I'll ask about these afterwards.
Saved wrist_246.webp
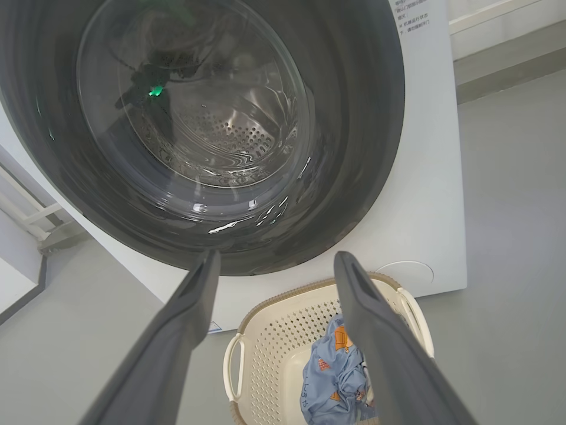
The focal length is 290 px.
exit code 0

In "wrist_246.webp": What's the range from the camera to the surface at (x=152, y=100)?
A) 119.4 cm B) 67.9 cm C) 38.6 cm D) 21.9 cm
C
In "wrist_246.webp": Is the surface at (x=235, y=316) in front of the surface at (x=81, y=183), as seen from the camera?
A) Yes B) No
B
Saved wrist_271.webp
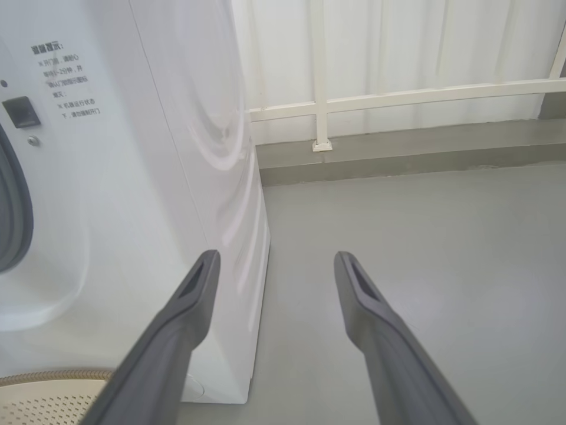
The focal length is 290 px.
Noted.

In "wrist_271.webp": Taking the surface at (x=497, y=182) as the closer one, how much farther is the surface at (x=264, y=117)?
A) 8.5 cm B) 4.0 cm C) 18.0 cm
C
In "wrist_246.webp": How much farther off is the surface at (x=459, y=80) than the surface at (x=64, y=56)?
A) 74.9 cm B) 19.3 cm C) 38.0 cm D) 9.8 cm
A
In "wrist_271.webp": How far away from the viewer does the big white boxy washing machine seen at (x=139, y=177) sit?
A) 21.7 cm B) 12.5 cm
A
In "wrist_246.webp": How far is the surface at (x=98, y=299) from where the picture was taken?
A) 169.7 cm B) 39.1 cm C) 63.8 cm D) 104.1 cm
D
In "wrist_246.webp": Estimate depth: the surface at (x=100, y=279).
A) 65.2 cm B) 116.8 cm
B
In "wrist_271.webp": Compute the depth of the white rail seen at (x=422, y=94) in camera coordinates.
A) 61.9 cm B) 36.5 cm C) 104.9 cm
C
